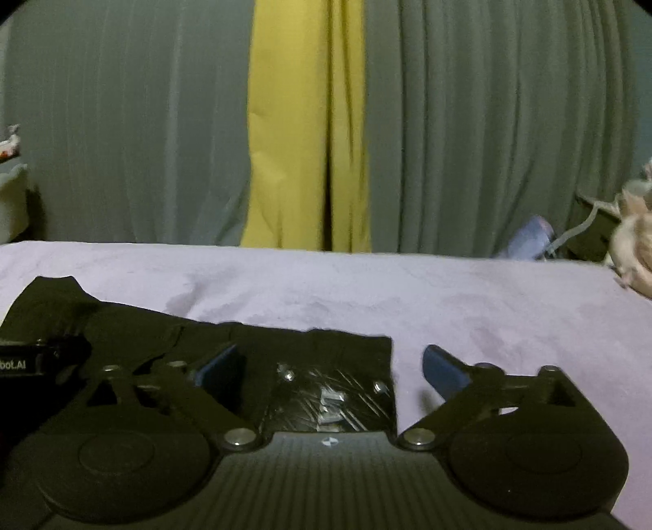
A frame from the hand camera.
Pick the nearer of the spot at pixel (138,101) and the spot at pixel (300,500).
The closer one is the spot at pixel (300,500).

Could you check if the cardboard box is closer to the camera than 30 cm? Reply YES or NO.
This photo doesn't show any cardboard box.

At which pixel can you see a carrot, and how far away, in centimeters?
I don't see a carrot.

How far does the spot at pixel (156,210) sit from the spot at pixel (289,134)? Use centimeters.
About 55.5 cm, straight-line.

